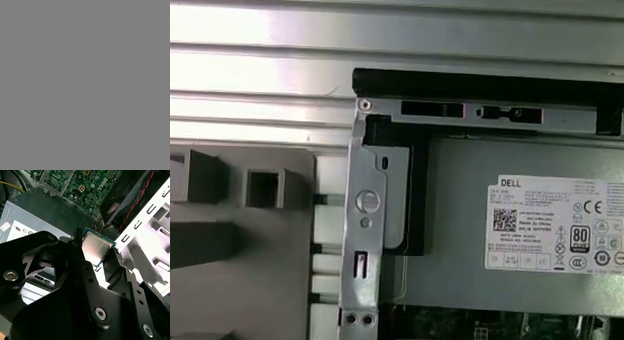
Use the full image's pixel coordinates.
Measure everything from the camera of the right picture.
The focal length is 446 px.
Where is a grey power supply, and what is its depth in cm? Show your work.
Pixel: (558, 231)
Edge pixels: (535, 311), (546, 138)
Size in pixels = √((546 − 535)² + (311 − 138)²) = 173 px
Physical size ≈ 7.8 cm
Depth = focal length × physical size ÷ size in pixels = 446 × 7.8 ÷ 173 = 20.1 cm
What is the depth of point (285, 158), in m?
0.356
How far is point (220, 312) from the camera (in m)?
0.351
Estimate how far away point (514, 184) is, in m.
0.199
